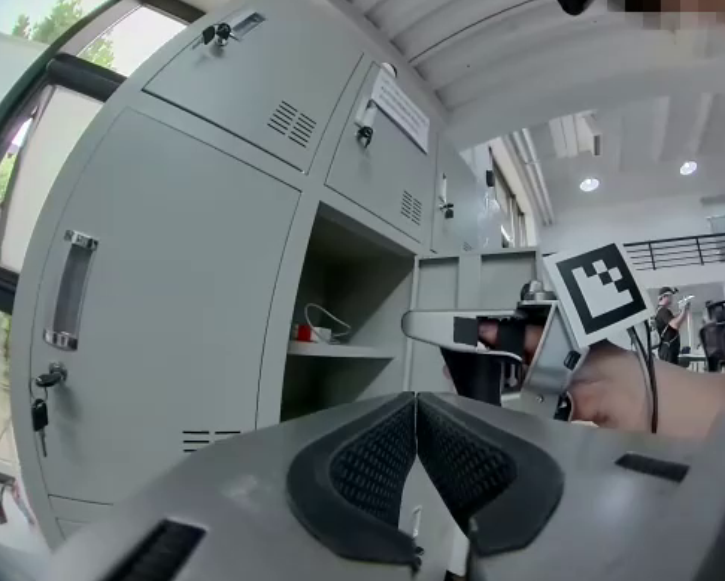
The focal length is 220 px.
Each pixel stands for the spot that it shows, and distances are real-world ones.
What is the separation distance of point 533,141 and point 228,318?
226.93 inches

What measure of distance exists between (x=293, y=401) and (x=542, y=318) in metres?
0.73

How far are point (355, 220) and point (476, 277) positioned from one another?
24.3 centimetres

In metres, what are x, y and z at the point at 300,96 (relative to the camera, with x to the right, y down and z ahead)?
(-0.116, -0.314, 0.304)

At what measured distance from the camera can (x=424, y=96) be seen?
1226 millimetres

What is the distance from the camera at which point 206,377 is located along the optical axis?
0.735 feet

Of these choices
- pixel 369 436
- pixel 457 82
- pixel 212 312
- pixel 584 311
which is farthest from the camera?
pixel 457 82

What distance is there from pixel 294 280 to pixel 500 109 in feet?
5.74

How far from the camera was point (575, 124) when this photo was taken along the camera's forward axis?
260.2 centimetres

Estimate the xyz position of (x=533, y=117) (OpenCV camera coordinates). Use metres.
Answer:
(1.076, -1.173, 0.986)

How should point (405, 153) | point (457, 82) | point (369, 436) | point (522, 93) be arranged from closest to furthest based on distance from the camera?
point (369, 436)
point (405, 153)
point (522, 93)
point (457, 82)

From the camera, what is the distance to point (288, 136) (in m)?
0.30

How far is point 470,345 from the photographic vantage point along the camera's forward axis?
14.0 cm

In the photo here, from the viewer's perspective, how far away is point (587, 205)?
404.7cm

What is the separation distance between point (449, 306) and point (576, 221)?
7.22 meters

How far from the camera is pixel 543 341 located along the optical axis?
10.9 cm

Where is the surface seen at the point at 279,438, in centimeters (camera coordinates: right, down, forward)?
(-3.1, 5.2, 7.3)

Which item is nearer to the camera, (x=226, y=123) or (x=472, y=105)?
(x=226, y=123)

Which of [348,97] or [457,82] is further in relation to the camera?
[457,82]

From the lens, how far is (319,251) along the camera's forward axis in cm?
60.7

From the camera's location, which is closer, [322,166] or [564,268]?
[564,268]

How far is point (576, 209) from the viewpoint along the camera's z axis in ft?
14.32

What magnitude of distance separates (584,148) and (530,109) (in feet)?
15.05
